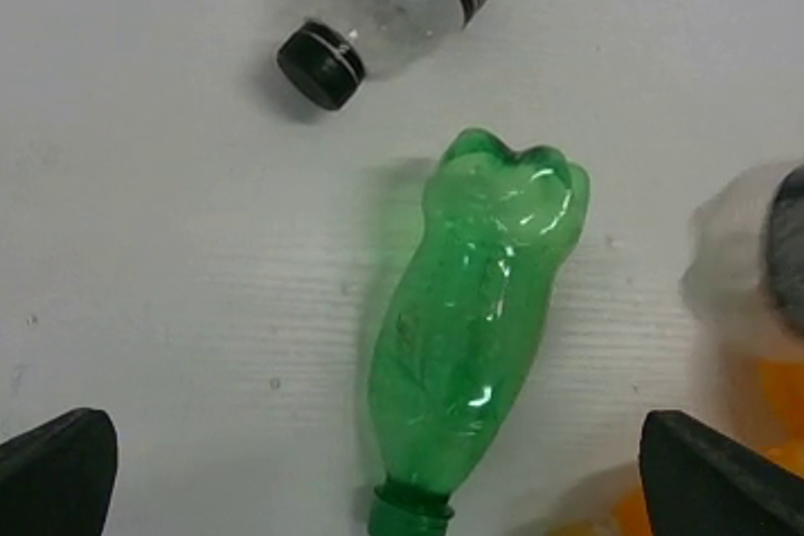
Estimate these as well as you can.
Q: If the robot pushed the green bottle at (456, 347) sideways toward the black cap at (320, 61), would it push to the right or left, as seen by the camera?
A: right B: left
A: B
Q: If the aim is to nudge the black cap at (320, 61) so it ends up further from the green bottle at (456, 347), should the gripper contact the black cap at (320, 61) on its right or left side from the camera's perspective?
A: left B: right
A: B
